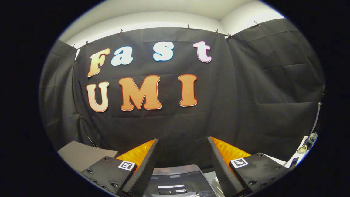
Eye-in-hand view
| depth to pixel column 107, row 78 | 80.3 cm. |
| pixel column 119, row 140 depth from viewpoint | 84.3 cm. |
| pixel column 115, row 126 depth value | 83.0 cm. |
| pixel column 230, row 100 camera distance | 92.3 cm. |
